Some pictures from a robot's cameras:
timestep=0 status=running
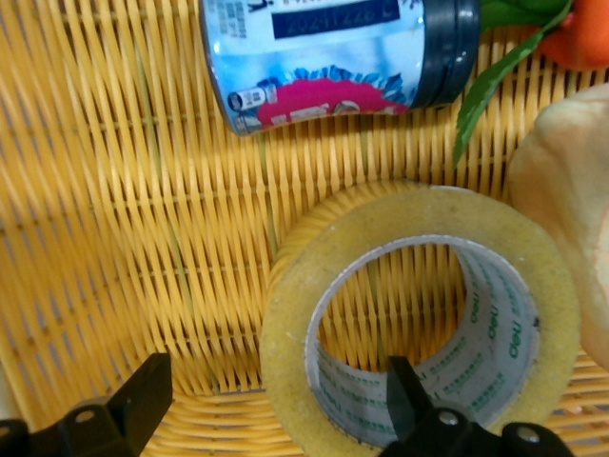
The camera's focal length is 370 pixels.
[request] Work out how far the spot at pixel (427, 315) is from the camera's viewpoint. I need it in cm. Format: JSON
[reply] {"result_cm": 18.1}
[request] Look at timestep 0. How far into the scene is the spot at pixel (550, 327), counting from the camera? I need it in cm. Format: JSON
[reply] {"result_cm": 12.7}
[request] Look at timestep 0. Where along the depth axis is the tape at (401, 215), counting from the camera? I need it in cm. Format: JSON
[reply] {"result_cm": 11.6}
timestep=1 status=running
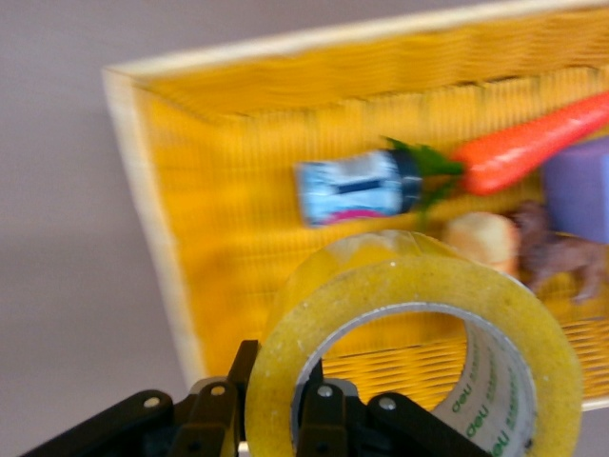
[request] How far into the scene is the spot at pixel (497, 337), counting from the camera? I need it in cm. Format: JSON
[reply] {"result_cm": 11.6}
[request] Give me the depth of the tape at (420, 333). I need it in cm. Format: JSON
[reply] {"result_cm": 29.2}
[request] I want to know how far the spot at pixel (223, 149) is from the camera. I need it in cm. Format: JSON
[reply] {"result_cm": 27.1}
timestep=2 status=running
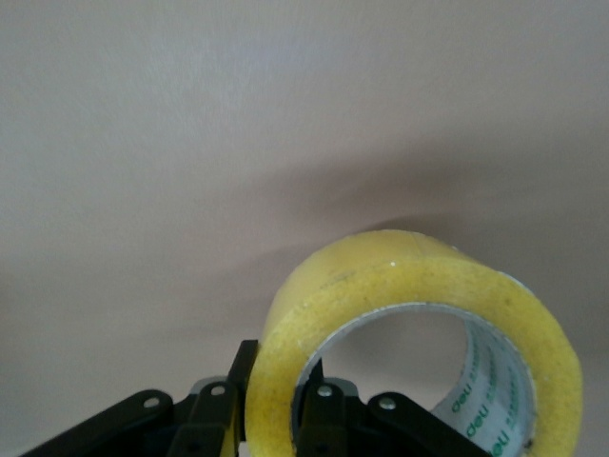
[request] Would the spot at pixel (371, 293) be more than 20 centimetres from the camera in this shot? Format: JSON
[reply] {"result": false}
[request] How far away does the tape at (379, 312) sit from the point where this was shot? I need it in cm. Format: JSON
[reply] {"result_cm": 11.1}
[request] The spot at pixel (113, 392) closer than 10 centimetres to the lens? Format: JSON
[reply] {"result": false}
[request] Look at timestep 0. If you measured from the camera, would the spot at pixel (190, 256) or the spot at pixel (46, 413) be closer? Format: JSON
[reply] {"result": "spot at pixel (46, 413)"}
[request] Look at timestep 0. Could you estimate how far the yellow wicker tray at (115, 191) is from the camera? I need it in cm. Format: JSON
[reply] {"result_cm": 16.2}
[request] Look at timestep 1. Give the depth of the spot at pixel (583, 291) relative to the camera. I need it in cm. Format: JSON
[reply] {"result_cm": 28.7}
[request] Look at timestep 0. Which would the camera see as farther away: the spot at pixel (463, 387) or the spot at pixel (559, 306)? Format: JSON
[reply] {"result": "spot at pixel (463, 387)"}
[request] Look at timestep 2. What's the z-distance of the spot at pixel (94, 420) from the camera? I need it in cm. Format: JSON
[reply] {"result_cm": 10.2}
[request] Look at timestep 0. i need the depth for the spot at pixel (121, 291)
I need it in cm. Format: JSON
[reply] {"result_cm": 17.4}
